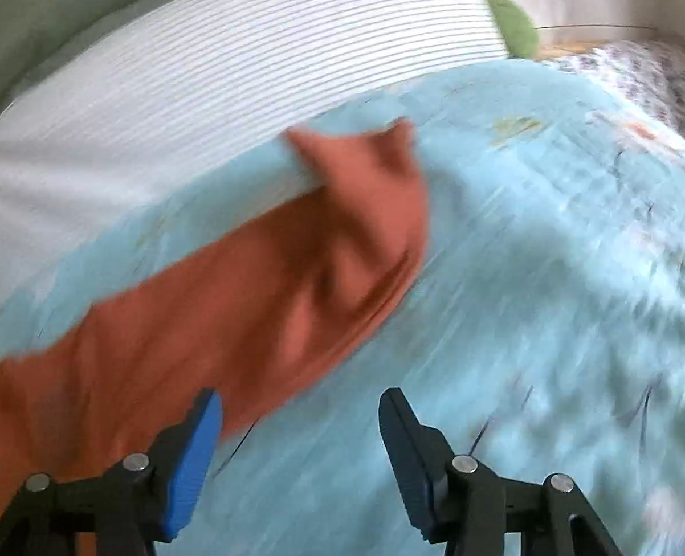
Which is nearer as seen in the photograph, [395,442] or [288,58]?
[395,442]

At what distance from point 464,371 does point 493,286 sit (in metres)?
0.054

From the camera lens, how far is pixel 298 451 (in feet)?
0.531

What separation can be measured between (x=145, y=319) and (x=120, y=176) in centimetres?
24.8

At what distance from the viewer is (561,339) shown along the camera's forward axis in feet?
0.509

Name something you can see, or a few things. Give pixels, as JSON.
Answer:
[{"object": "green cloth", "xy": [35, 4]}]

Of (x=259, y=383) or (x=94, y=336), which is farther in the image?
(x=94, y=336)

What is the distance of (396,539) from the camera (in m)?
0.121

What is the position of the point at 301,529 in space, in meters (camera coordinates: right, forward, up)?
(-0.016, 0.132, -0.117)

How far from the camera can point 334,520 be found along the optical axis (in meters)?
0.133

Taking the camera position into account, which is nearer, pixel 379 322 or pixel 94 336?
pixel 379 322

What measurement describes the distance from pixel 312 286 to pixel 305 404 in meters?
0.077

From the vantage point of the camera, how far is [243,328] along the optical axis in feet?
0.743

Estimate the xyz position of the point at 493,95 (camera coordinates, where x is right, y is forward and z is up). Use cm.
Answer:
(16.6, 31.5, 19.5)

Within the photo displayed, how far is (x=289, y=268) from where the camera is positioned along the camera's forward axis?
247 mm

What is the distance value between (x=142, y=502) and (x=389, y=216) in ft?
0.638

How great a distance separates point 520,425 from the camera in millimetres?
138

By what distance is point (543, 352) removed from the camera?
0.509 feet
